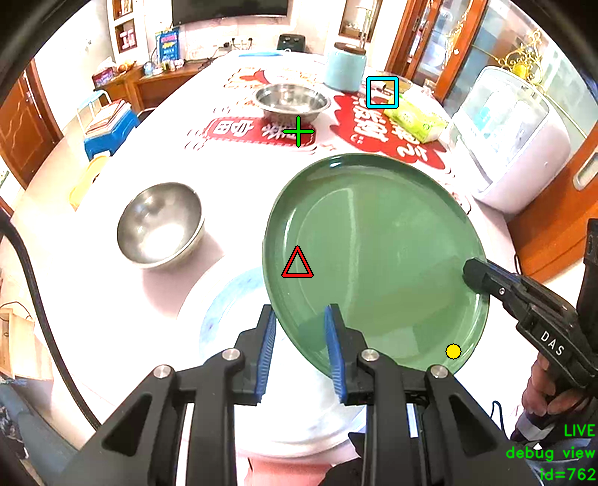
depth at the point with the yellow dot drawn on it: 5 in
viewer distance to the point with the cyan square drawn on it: 22 in
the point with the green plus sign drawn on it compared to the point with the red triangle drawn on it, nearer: the point with the red triangle drawn on it
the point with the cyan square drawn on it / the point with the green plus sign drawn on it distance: 17 in
